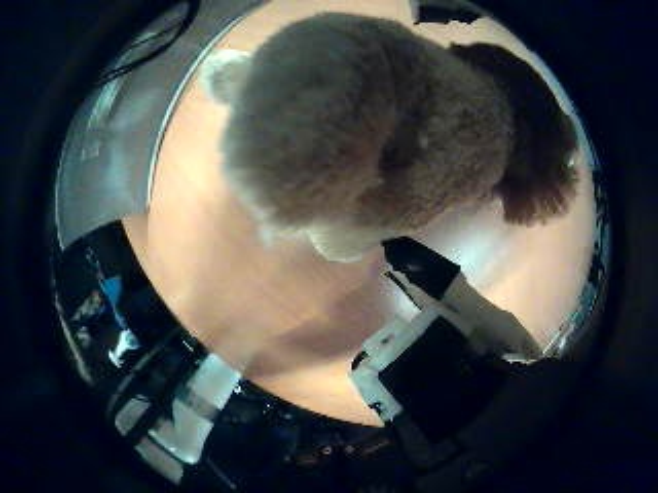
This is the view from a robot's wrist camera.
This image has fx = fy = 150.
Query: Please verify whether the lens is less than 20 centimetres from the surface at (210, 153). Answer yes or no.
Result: yes
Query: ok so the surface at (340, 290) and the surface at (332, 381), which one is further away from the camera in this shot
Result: the surface at (332, 381)
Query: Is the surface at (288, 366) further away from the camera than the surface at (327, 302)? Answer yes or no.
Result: yes
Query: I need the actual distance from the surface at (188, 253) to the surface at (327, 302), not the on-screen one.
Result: 16.1 centimetres
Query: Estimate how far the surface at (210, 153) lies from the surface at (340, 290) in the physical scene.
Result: 15.2 centimetres
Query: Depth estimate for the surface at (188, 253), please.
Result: 13.6 centimetres
